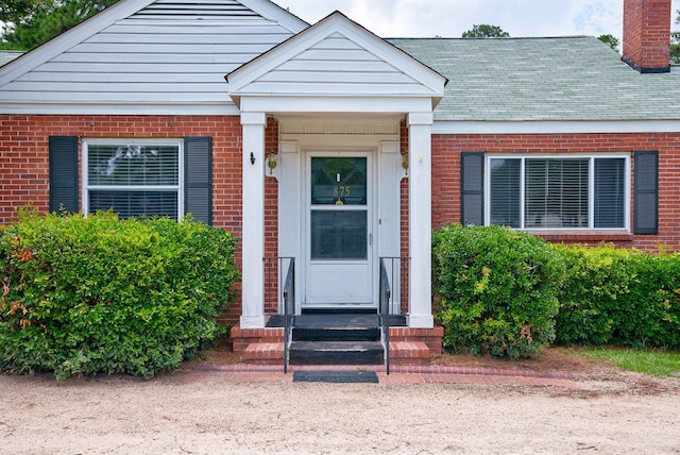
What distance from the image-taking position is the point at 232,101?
770 cm

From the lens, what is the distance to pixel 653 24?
31.3 ft

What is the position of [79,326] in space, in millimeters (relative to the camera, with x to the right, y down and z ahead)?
(-2510, 956, 5762)

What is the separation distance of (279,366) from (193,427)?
187 centimetres

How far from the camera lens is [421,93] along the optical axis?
6.86m

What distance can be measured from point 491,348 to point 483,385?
102 centimetres

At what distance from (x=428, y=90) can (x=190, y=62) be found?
3208mm

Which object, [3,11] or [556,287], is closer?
[556,287]

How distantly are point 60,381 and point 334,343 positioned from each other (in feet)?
9.41

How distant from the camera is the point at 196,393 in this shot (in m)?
5.60

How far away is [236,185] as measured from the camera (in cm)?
783

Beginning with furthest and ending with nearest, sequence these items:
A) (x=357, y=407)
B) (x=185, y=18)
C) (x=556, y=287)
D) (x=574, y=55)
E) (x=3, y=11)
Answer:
(x=3, y=11)
(x=574, y=55)
(x=185, y=18)
(x=556, y=287)
(x=357, y=407)

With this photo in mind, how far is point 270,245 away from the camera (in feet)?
26.1

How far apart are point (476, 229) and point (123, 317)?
4.15 metres

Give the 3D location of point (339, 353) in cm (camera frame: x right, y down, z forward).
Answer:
(-1, 139, 661)

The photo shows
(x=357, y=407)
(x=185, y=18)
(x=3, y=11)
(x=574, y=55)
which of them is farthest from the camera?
(x=3, y=11)

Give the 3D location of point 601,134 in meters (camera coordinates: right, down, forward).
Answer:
(3.61, -1.28, 8.26)

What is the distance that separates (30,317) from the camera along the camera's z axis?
5723mm

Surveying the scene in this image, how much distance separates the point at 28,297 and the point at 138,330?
1.06 meters

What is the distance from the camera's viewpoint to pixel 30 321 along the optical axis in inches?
229

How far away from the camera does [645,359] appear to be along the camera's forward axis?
692 cm

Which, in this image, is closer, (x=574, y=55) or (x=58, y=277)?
(x=58, y=277)

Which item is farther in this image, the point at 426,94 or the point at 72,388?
the point at 426,94
